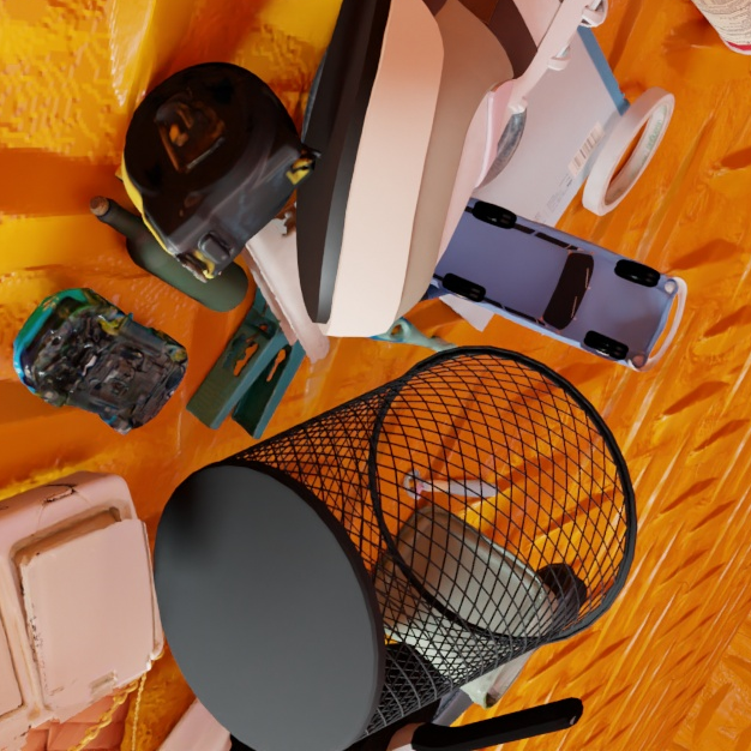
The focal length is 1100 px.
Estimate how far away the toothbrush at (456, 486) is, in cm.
85.2
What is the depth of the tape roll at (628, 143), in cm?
75.2
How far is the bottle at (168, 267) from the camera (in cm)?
47.0
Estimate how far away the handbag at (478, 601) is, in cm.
83.0
